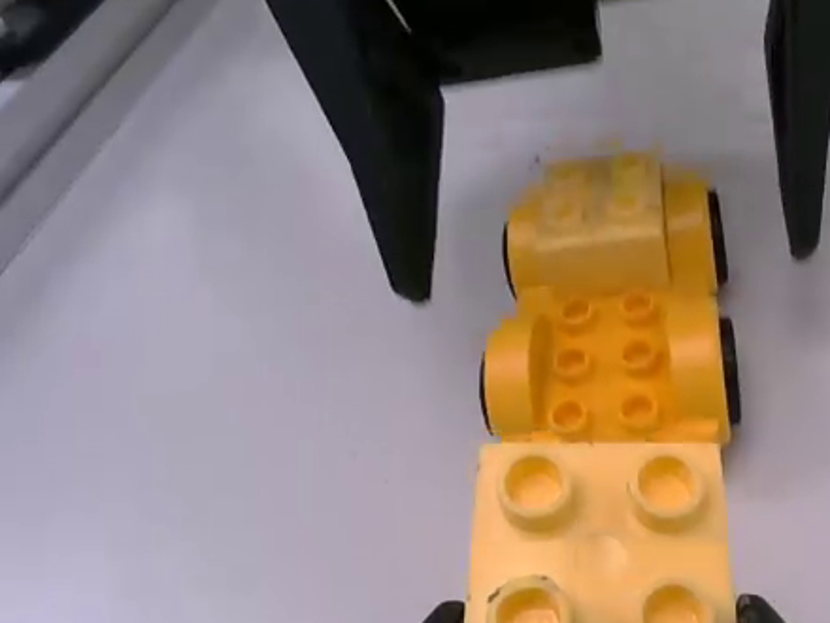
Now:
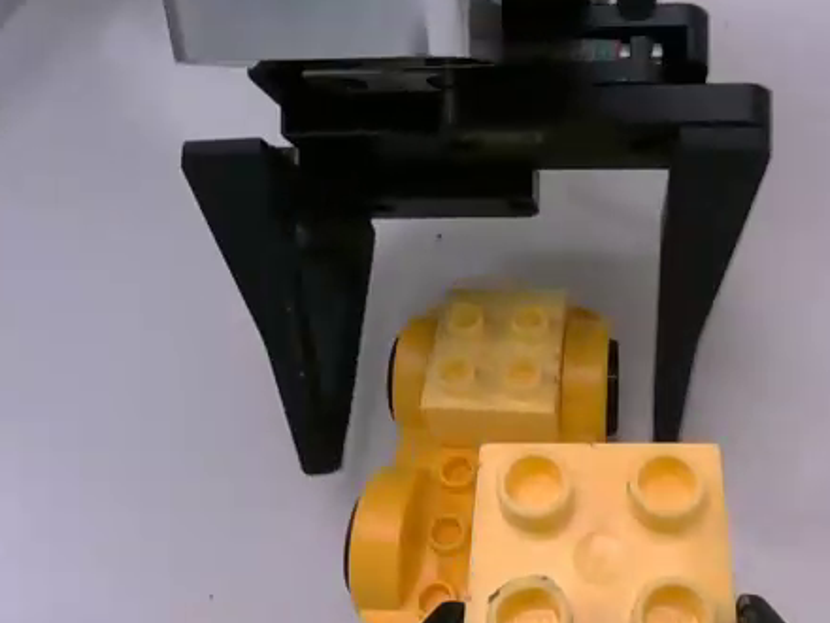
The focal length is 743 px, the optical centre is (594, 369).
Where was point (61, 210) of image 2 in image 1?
[205, 203]
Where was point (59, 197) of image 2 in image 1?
[203, 194]
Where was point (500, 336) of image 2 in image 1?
[598, 187]
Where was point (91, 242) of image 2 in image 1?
[232, 222]
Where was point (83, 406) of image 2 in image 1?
[239, 343]
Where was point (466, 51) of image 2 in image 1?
out of view
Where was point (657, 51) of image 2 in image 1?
out of view
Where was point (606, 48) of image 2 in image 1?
out of view
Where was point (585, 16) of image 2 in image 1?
out of view
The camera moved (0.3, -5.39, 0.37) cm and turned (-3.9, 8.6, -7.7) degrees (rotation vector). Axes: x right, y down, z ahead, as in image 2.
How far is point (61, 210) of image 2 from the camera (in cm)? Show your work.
In image 1: (205, 203)
Lens distortion: too large to triangulate
Depth ≈ 26.6 cm
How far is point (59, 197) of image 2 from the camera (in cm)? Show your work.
In image 1: (203, 194)
Lens distortion: too large to triangulate
Depth ≈ 27.0 cm
